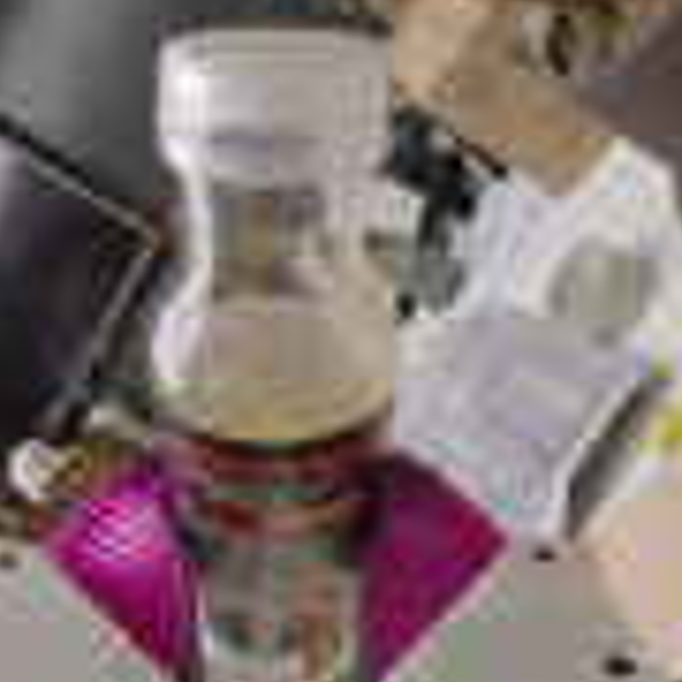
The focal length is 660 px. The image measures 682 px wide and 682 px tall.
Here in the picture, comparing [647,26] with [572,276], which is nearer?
[647,26]

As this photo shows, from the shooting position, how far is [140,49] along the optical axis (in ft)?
7.347

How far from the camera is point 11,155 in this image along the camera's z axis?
7.476 ft

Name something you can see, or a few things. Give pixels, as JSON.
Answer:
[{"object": "clear bottle", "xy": [269, 375]}]

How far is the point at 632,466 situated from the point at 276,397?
431mm

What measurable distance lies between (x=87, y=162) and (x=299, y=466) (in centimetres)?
259.2

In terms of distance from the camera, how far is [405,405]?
869mm

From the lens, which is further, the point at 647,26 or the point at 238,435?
the point at 647,26

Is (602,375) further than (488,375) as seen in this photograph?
No

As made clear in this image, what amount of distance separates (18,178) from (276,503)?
102.57 inches

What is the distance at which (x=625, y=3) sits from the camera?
356mm

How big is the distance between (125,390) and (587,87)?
2.658 m

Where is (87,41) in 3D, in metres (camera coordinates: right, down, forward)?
(-0.975, -1.122, 2.218)

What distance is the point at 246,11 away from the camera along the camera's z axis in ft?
7.212

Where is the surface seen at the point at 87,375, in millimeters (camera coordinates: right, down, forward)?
(-1078, 180, 2715)

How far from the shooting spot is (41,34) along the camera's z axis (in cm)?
219.6

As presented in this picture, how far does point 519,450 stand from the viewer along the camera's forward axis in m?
0.590

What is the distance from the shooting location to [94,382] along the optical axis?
2.748 m
